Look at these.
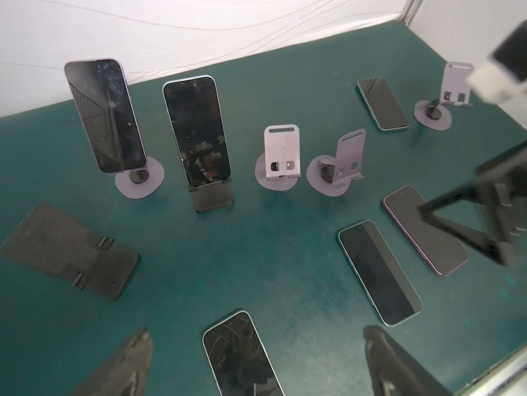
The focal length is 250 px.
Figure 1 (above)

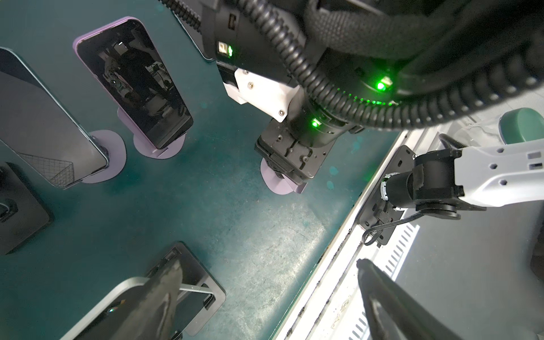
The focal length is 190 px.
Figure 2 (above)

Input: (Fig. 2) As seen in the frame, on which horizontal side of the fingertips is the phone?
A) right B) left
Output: B
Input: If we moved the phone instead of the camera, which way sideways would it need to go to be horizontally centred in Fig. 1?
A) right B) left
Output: B
